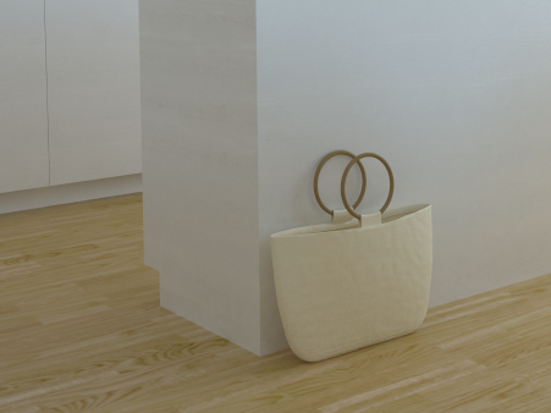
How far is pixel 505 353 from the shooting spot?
8.92ft

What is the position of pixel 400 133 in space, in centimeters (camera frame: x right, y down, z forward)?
(33, -19, 290)

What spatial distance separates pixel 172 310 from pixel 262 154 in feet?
2.17

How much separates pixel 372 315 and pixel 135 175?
2073 millimetres

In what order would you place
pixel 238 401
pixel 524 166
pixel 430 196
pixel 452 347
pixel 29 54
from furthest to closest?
pixel 29 54, pixel 524 166, pixel 430 196, pixel 452 347, pixel 238 401

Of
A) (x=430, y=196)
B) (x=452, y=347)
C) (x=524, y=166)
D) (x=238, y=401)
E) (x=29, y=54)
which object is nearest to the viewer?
(x=238, y=401)

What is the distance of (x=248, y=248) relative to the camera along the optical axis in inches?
108

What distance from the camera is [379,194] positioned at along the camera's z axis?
2.89 meters

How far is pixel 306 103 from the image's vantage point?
271cm

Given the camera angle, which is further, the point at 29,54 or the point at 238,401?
the point at 29,54

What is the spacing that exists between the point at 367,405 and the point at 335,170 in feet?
2.05

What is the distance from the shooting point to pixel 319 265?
8.69 feet

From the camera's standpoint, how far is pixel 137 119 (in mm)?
4471

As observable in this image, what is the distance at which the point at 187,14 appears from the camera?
9.32 feet

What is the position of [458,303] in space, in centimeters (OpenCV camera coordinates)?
(52, 27, 310)

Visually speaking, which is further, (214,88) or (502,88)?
(502,88)

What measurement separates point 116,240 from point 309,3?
59.8 inches

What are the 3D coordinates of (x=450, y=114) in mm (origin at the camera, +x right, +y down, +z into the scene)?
(486, -254, 2993)

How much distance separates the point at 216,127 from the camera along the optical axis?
9.17 ft

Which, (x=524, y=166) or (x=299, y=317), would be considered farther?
(x=524, y=166)

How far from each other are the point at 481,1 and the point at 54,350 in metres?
1.47

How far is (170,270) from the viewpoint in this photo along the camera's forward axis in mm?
3099

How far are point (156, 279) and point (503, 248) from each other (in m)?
1.06
